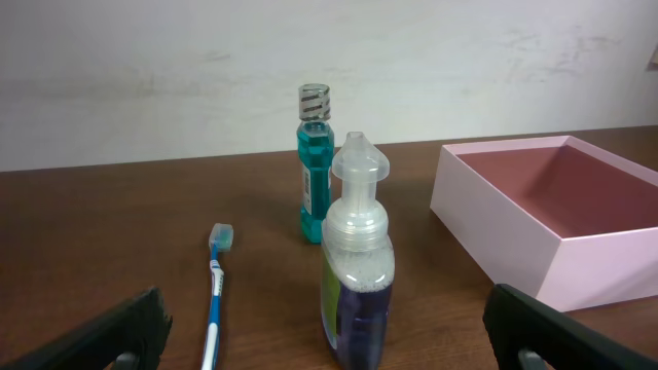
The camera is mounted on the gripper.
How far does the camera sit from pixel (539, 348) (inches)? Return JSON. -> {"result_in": 2.9}
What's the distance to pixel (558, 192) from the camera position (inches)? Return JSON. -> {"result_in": 18.1}
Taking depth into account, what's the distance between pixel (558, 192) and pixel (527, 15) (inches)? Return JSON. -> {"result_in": 13.6}
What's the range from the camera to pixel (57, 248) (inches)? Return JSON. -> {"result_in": 15.0}
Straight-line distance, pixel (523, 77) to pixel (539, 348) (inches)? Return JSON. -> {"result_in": 28.3}
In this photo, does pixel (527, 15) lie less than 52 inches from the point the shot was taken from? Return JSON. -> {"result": true}
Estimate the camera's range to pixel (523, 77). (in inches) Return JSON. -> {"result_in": 25.8}
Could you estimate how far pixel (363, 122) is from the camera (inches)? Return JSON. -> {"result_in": 25.3}
